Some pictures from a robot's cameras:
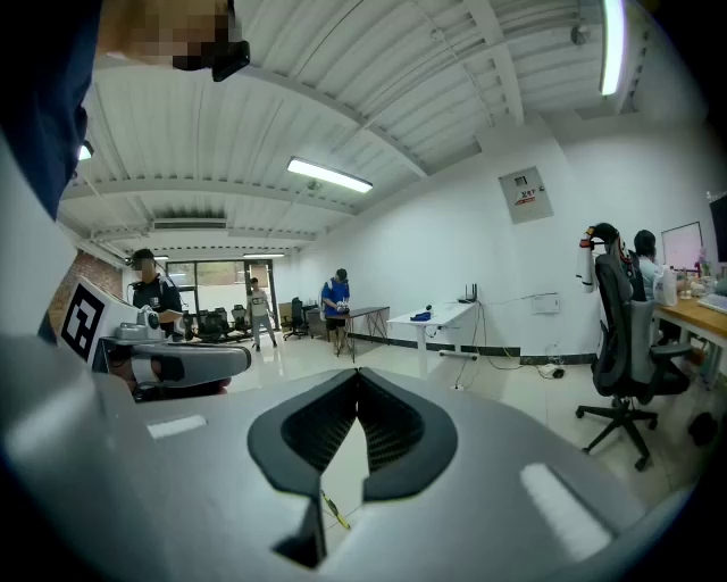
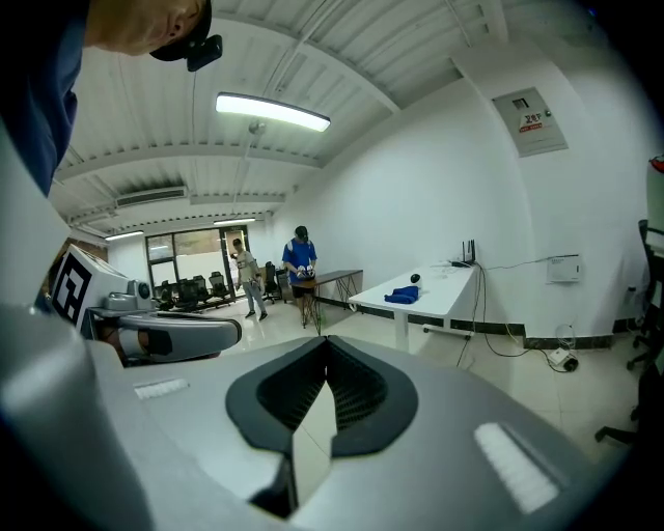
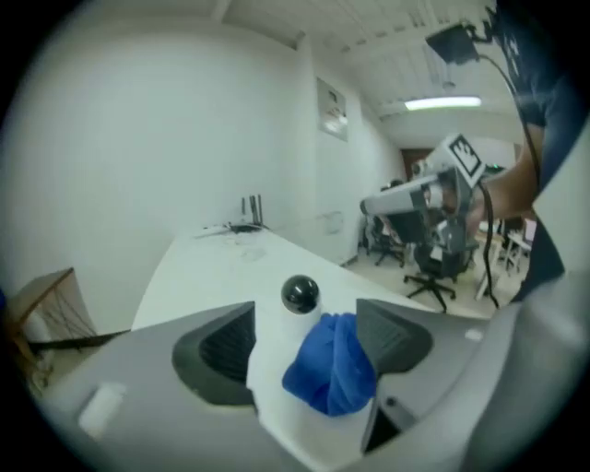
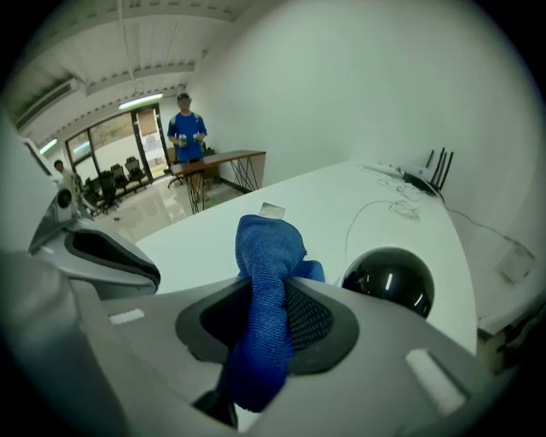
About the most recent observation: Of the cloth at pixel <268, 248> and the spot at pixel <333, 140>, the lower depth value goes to the cloth at pixel <268, 248>.
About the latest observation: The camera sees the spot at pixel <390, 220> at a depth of 0.24 meters.
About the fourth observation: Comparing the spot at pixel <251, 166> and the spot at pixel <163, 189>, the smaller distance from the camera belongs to the spot at pixel <251, 166>.
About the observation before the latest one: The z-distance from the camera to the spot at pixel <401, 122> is 2.09 meters.
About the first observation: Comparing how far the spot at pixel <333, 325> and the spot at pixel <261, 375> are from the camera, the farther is the spot at pixel <333, 325>.
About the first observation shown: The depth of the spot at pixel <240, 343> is 3.65 meters.
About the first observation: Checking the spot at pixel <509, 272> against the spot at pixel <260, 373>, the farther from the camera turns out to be the spot at pixel <260, 373>.
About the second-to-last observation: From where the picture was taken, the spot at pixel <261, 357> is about 0.18 meters away.
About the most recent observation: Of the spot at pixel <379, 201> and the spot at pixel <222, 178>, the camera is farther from the spot at pixel <222, 178>.
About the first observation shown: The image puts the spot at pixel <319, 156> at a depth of 1.79 meters.
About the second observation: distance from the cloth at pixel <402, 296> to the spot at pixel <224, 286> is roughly 4.89 meters
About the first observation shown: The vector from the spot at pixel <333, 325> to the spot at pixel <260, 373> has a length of 1.34 meters.
